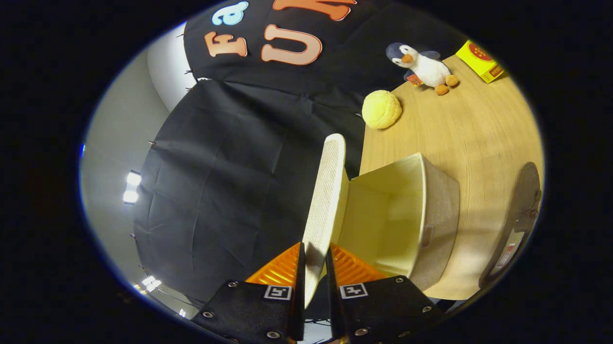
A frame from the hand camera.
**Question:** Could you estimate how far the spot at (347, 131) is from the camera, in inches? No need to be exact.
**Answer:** 41 inches

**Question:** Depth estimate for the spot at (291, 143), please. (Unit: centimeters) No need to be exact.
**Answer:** 98 centimeters

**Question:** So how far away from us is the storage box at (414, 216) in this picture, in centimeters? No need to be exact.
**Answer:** 31 centimeters

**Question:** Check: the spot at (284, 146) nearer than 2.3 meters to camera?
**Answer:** yep

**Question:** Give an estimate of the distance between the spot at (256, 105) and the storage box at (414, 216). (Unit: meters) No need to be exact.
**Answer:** 1.10 meters

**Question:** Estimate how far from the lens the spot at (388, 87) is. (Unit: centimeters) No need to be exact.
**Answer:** 67 centimeters

